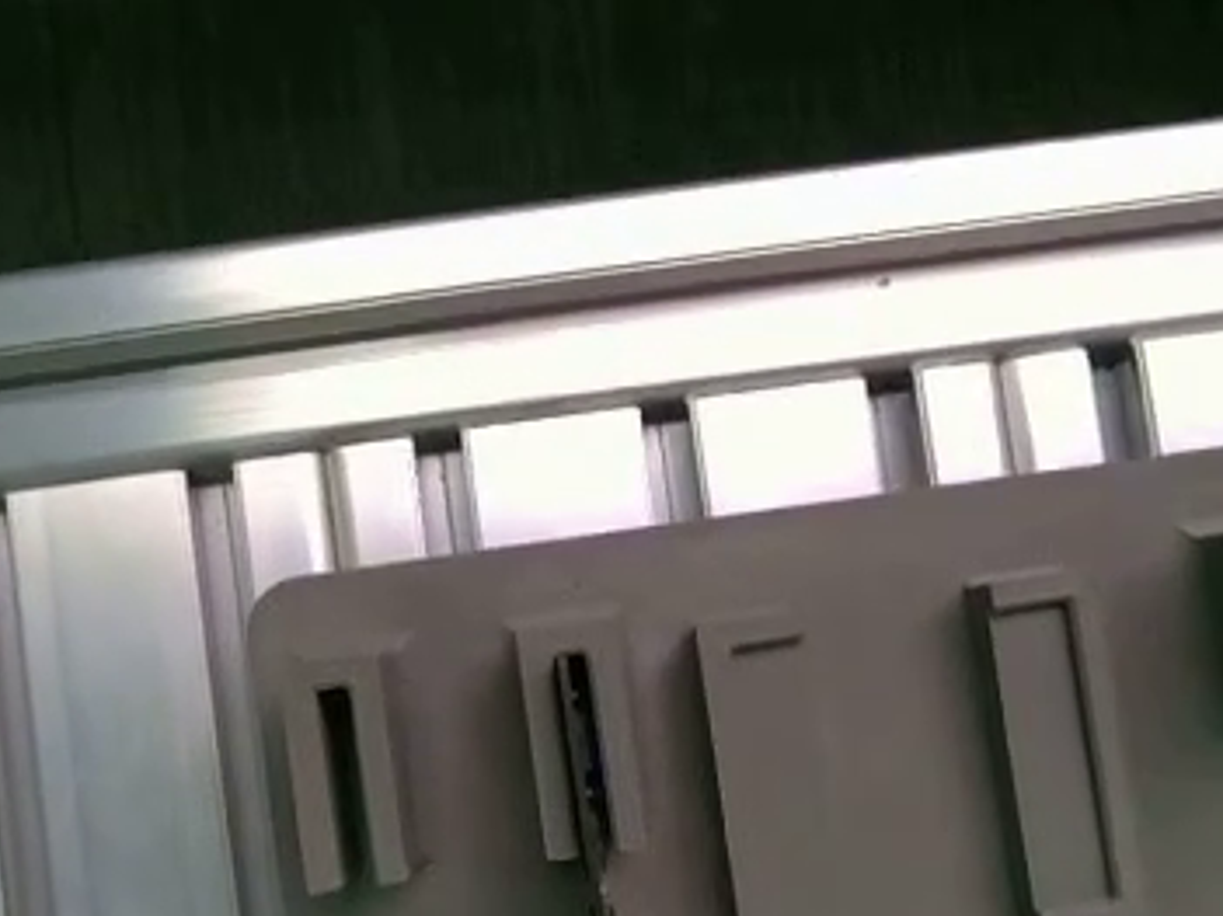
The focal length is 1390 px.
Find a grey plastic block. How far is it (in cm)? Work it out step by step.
Location: (1040, 642)
Endpoints: (998, 765), (1118, 746)
Size in pixels = √((1118 − 998)² + (765 − 746)²) = 121 px
True size ≈ 1.9 cm
Distance from the camera = focal length × true size / size in pixels = 1390 × 1.9 / 121 = 21.8 cm
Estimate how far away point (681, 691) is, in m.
0.228
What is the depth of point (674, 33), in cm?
107.0
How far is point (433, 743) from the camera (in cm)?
22.9
